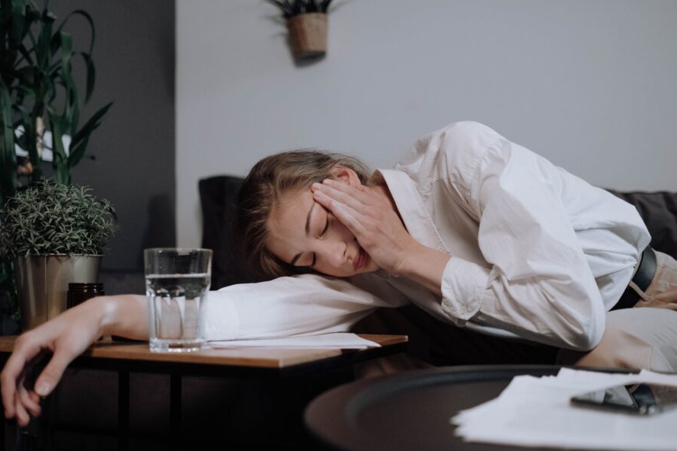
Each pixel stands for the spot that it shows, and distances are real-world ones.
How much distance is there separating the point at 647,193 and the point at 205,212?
1467mm

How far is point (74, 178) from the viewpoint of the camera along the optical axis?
2.19 metres

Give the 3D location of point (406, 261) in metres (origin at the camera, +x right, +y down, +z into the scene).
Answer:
(0.12, 0.06, 1.10)

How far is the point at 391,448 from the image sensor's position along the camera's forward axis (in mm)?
424

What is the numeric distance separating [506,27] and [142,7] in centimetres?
148

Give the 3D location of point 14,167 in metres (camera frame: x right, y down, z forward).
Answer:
(-0.77, -0.14, 1.51)

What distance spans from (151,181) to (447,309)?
1.93m

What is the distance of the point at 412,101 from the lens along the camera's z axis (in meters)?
2.47

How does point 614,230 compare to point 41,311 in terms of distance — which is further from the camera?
point 614,230

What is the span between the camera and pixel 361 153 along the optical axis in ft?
8.37

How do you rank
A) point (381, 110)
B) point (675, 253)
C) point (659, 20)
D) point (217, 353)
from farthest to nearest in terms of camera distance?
point (381, 110) → point (659, 20) → point (675, 253) → point (217, 353)

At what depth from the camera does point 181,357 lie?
0.77 meters

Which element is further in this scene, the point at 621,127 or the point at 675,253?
the point at 621,127

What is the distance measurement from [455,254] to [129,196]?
1.69m

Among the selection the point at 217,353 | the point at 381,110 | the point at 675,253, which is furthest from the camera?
the point at 381,110

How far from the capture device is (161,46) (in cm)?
280

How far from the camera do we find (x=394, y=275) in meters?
1.15

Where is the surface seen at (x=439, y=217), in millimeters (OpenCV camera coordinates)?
(197, -16, 1257)

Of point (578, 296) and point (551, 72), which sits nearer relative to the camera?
point (578, 296)

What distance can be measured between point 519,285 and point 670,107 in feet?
4.75

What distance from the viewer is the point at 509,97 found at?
2.32 meters

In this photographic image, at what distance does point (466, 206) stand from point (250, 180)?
44 cm

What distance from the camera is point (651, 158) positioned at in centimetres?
212
